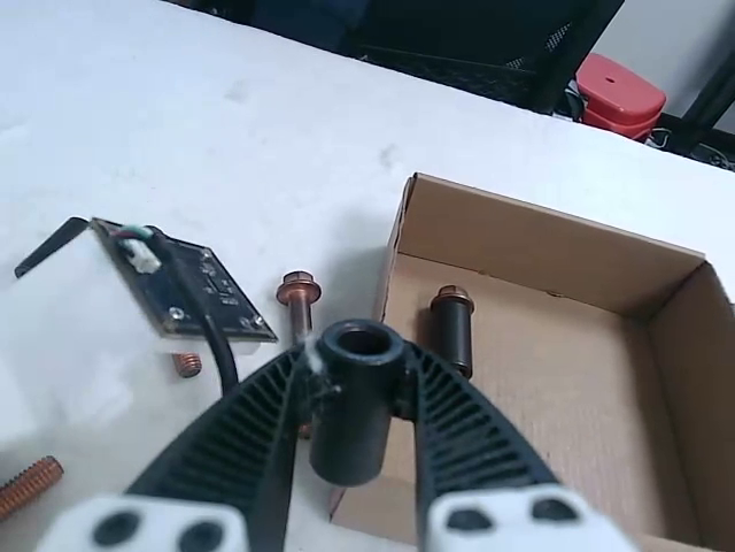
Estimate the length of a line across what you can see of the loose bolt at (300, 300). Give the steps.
Real span: about 3.4 cm
Edge pixels: (291, 273), (311, 329)
Span in the image = sqrt((311 - 291)^2 + (329 - 273)^2) = 59 px
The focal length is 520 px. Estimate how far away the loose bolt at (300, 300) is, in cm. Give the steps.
Depth = focal length * real span / span in the image = 520 * 3.4 / 59 = 30.0 cm
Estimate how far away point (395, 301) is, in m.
0.321
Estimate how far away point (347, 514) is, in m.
0.216
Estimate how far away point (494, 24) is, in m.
0.705
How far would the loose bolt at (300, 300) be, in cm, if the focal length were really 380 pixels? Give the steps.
Depth = focal length * real span / span in the image = 380 * 3.4 / 59 = 21.9 cm
